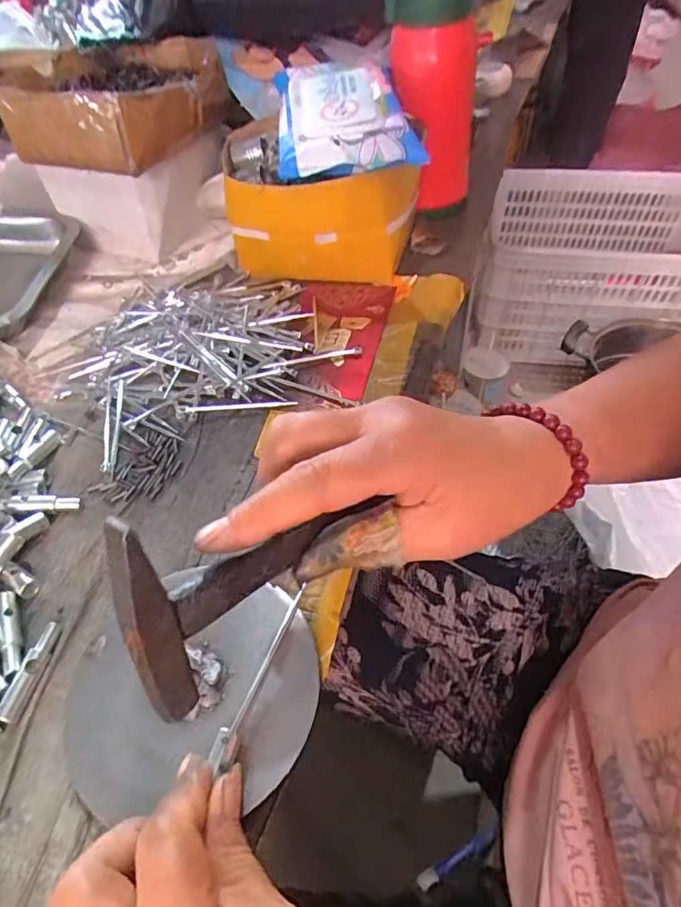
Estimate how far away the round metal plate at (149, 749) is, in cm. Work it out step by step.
Endpoints: (64, 710), (317, 708)
True span ~ 13.1 cm
Span in the image = sqrt((317 - 64)**2 + (710 - 708)**2) = 253 px
Focal length ~ 520 px
Distance = focal length * true span / span in the image = 520 * 13.1 / 253 = 26.9 cm
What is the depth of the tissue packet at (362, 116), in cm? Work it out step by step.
Endpoints: (277, 152), (427, 152)
True span ~ 12.4 cm
Span in the image = 427 - 277 = 150 px
Distance = focal length * true span / span in the image = 520 * 12.4 / 150 = 43.0 cm
